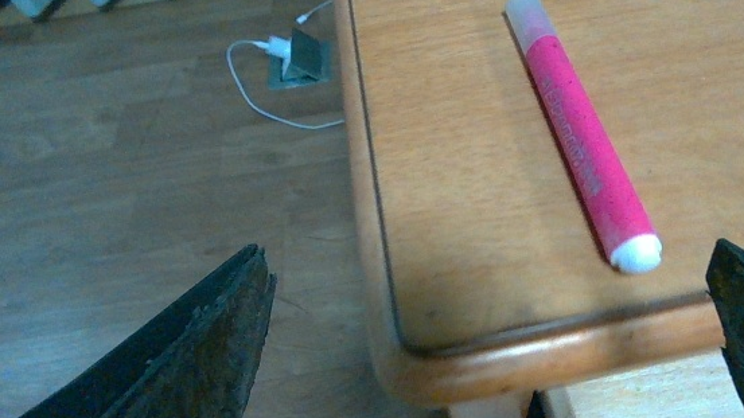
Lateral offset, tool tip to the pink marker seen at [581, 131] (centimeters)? Estimate: 4.3 centimetres to the right.
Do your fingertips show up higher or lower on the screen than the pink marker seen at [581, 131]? The fingertips are lower in the image.
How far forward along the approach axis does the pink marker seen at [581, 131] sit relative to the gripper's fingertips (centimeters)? I'd say 8.5 centimetres.
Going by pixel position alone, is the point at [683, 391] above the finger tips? No.
